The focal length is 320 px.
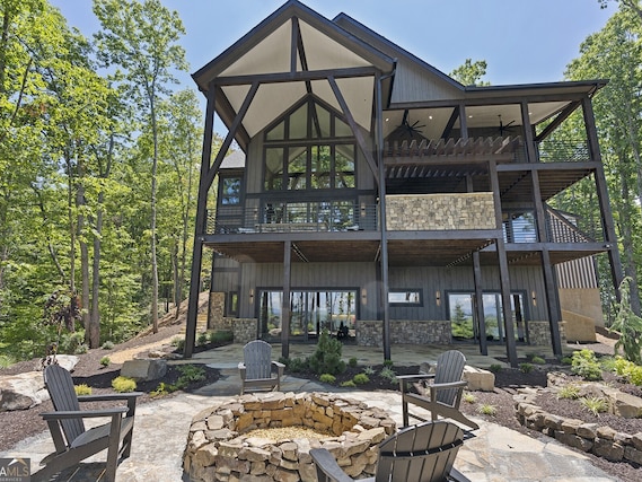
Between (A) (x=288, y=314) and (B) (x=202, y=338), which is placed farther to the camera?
(B) (x=202, y=338)

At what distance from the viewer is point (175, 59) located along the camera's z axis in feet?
44.8

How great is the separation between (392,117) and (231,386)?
36.1 ft

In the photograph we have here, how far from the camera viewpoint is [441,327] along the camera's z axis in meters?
12.0

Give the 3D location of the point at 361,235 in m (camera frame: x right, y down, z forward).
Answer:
(1.12, -0.15, 8.86)

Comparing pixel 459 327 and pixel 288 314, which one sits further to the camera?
pixel 459 327

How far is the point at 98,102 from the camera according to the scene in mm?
11633

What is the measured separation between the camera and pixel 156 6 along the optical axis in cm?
1281

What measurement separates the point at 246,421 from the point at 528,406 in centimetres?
384

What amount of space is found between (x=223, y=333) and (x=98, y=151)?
8922mm

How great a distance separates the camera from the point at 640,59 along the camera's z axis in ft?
48.7

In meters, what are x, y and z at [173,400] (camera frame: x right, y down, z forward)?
(-2.50, 2.70, 5.44)

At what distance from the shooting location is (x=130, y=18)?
12.6 metres

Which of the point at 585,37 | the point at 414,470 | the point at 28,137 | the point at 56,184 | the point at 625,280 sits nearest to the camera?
the point at 414,470

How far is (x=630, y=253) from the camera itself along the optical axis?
54.5 ft

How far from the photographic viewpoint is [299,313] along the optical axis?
12.2 metres

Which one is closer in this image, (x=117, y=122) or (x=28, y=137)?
(x=28, y=137)

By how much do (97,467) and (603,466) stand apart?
4.94 meters

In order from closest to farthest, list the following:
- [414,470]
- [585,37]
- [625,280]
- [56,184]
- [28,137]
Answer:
[414,470] < [625,280] < [28,137] < [56,184] < [585,37]

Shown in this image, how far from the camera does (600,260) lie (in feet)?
75.7

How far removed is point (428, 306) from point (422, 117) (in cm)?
731

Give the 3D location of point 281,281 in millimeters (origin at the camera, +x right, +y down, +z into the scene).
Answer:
(-1508, 1558, 12305)

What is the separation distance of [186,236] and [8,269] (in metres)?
11.2
